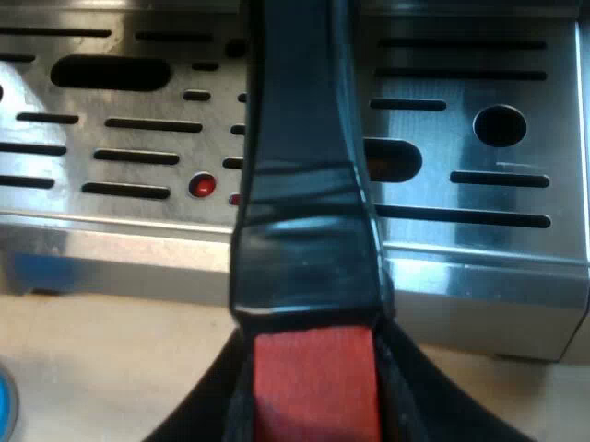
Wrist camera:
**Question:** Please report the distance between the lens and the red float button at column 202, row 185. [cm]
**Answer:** About 22.1 centimetres.

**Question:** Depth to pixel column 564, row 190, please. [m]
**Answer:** About 0.199 metres.

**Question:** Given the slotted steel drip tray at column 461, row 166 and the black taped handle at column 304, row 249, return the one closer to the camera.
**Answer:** The black taped handle.

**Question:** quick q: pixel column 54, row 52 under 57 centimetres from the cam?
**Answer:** Yes.

